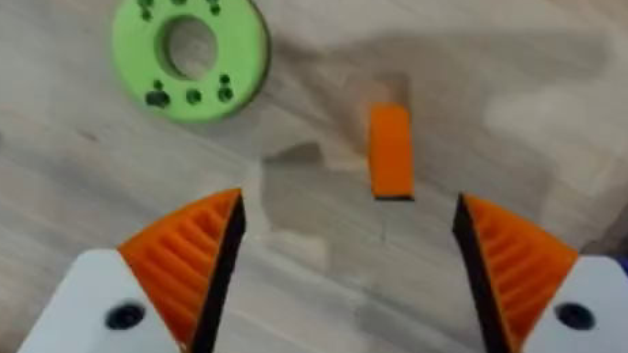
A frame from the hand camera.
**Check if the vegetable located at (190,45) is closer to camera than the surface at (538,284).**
No.

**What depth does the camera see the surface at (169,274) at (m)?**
About 0.143 m.

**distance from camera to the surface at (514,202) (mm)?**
About 325 mm.

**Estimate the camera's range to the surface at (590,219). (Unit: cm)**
About 32.5 cm.

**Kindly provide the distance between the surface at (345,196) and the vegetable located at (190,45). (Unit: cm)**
About 13.6 cm.

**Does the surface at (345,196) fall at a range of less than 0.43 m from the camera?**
Yes.

